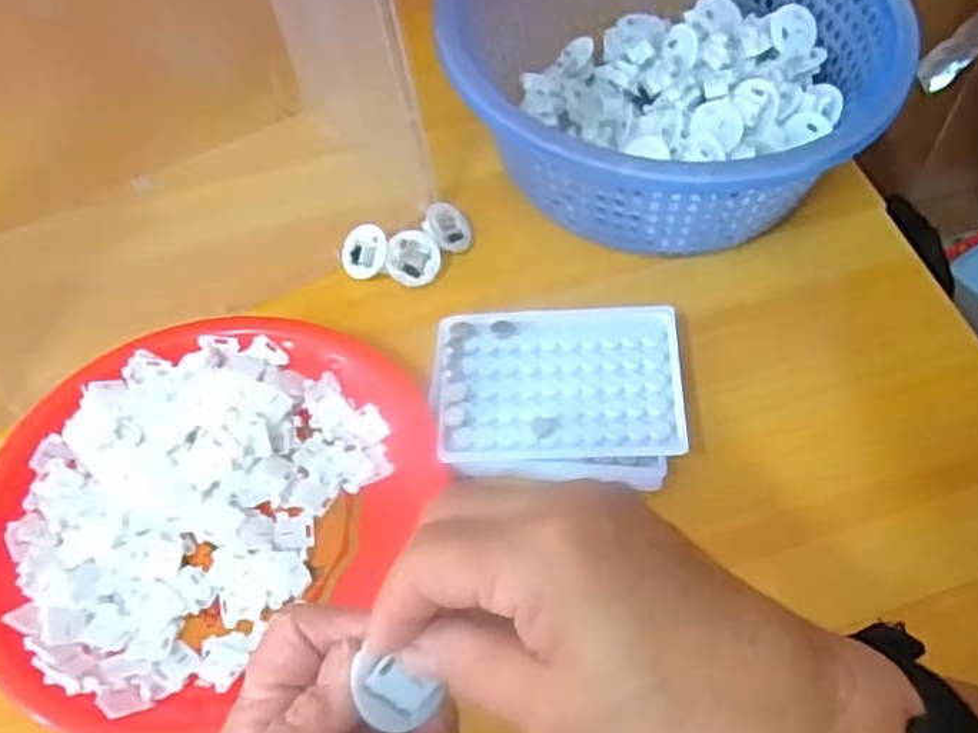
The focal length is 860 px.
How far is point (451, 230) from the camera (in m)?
0.529
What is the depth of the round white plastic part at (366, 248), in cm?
52.0
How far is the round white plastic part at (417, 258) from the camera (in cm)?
52.1
